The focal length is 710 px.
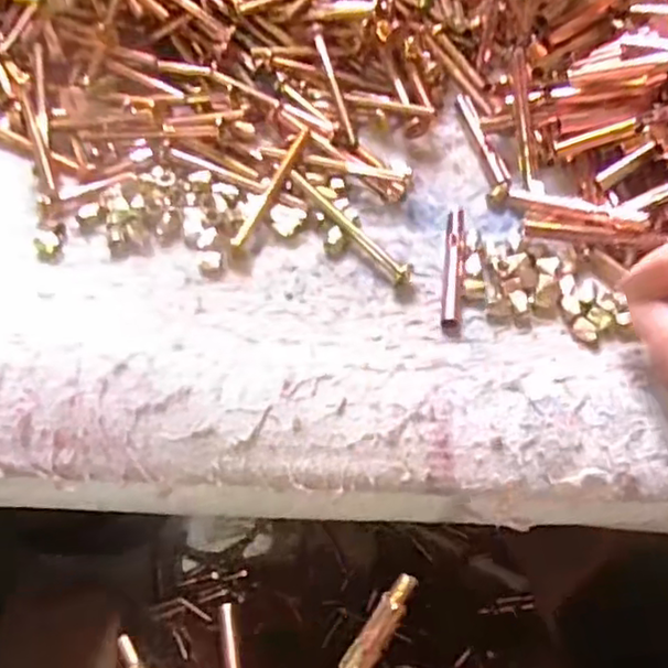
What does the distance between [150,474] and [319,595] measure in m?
0.492

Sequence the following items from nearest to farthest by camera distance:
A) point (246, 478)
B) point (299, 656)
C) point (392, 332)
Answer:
1. point (246, 478)
2. point (392, 332)
3. point (299, 656)

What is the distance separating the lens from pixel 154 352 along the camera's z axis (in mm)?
258

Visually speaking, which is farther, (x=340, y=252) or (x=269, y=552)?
(x=269, y=552)

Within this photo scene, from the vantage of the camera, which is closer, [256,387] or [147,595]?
[256,387]

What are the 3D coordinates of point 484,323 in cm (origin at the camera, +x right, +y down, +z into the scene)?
(6.0, -0.4, 28.2)

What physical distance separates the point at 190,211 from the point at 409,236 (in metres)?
0.095

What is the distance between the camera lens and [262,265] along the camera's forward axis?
0.959 feet

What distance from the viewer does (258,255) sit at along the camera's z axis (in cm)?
29.4

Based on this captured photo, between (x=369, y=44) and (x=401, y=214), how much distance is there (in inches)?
3.67

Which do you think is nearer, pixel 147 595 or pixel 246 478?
pixel 246 478

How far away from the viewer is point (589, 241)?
11.78 inches

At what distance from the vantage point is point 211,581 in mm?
691

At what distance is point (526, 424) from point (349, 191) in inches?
5.15

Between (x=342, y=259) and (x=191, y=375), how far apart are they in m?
0.084

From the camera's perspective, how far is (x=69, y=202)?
1.009ft

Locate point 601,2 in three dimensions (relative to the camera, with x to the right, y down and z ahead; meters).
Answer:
(0.124, -0.154, 0.328)

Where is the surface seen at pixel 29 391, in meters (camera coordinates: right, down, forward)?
(-0.108, 0.020, 0.249)

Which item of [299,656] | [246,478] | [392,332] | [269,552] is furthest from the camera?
[269,552]

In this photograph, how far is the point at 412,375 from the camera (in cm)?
26.0

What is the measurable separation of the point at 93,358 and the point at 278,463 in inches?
3.04

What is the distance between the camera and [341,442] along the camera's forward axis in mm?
247

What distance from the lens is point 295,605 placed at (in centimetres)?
67.5
